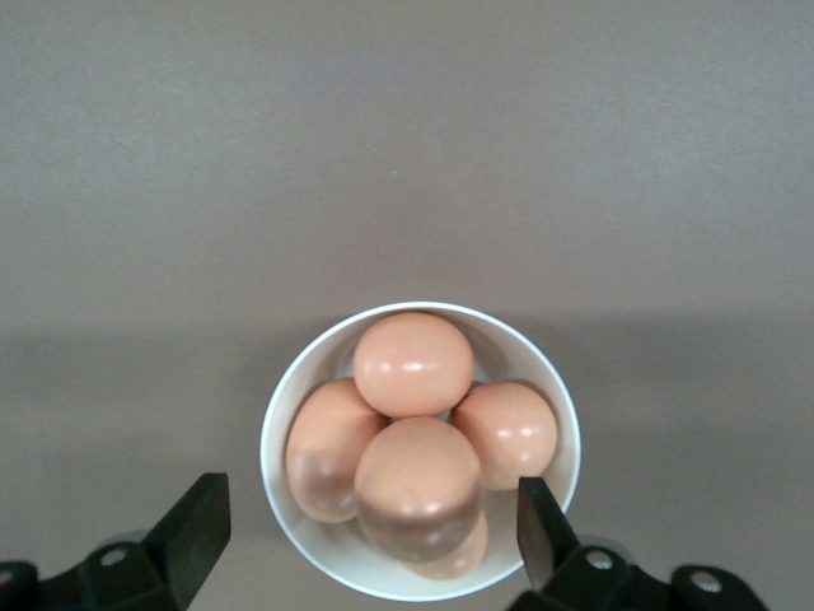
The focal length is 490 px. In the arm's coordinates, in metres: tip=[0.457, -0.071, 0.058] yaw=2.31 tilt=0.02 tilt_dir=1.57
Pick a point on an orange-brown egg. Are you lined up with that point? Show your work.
Orange-brown egg: pixel (420, 493)
Where the gripper would land: (377, 486)
Offset right in the image ≈ 0.014 m
Offset up in the image ≈ 0.002 m
Image right, in the arm's axes = (cos(yaw), sin(yaw)) = (cos(2.31), sin(2.31)) = (-0.674, 0.739)
Image up, in the arm's axes = (-sin(yaw), cos(yaw)) = (-0.739, -0.674)
Move = offset right * image right + offset up * image up = 0.014 * (-0.674, 0.739) + 0.002 * (-0.739, -0.674) = (-0.011, 0.009) m
Target = tip + move = (0.457, -0.071) + (-0.011, 0.009) = (0.446, -0.062) m
Length of the move = sqrt((-0.011)^2 + 0.009^2) = 0.014 m
Lined up (within 0.02 m)? 0.014 < 0.02, so yes
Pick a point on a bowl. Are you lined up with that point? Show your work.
Bowl: pixel (337, 547)
Where the gripper would land: (377, 486)
Offset right in the image ≈ -0.018 m
Offset up in the image ≈ -0.039 m
Image right, in the arm's axes = (cos(yaw), sin(yaw)) = (cos(2.31), sin(2.31)) = (-0.674, 0.739)
Image up, in the arm's axes = (-sin(yaw), cos(yaw)) = (-0.739, -0.674)
Move = offset right * image right + offset up * image up = -0.018 * (-0.674, 0.739) + (-0.039) * (-0.739, -0.674) = (0.041, 0.013) m
Target = tip + move = (0.457, -0.071) + (0.041, 0.013) = (0.498, -0.058) m
Length of the move = sqrt(0.041^2 + 0.013^2) = 0.043 m
Lined up (within 0.02 m)? 0.043 >= 0.02, so no
